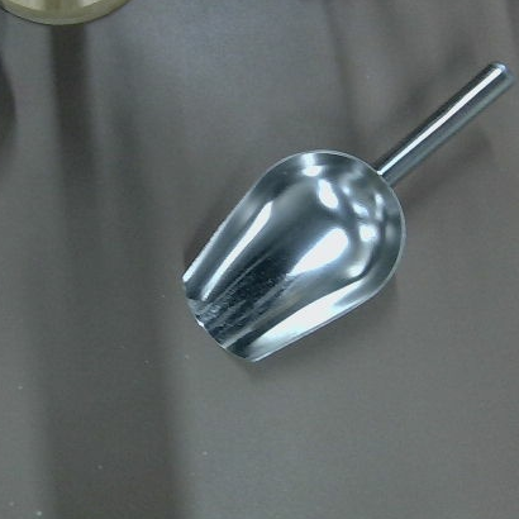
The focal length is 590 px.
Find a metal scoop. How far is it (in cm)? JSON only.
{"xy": [308, 247], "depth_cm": 36.3}
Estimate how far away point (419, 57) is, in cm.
39.3
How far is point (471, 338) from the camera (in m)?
0.377
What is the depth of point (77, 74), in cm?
40.7
